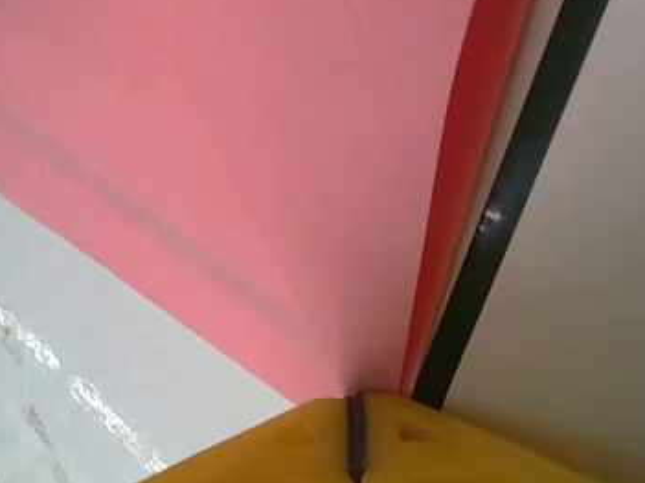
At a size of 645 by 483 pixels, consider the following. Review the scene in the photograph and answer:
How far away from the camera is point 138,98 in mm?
104

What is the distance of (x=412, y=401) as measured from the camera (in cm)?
8.9

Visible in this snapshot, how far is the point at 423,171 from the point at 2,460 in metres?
0.139

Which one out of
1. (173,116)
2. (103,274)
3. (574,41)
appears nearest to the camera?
(574,41)

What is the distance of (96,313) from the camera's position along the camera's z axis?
0.129m

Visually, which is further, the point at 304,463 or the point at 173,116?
the point at 173,116

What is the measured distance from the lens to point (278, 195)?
0.093 meters

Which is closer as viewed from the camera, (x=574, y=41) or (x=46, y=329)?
(x=574, y=41)

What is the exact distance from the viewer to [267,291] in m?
0.101

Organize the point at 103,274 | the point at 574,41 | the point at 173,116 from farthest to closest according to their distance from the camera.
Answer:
the point at 103,274, the point at 173,116, the point at 574,41

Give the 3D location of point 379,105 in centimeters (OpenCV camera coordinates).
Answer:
(0.6, -1.5, 7.9)

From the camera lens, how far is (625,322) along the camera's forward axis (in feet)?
0.235

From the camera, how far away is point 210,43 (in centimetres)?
9.2

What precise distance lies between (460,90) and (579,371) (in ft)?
0.104

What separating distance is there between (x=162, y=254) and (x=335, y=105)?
0.143 ft

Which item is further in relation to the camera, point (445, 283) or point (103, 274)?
point (103, 274)

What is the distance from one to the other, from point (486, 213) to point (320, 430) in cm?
3.0

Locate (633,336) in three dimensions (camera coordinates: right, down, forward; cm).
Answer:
(3.1, 0.9, 7.2)

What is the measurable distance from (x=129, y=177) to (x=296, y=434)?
51 millimetres

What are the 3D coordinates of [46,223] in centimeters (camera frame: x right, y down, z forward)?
(-4.9, -0.3, 13.0)

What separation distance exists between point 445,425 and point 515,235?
0.076 ft

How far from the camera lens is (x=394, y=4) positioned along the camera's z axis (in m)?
0.073

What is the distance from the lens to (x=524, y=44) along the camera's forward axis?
2.68 inches
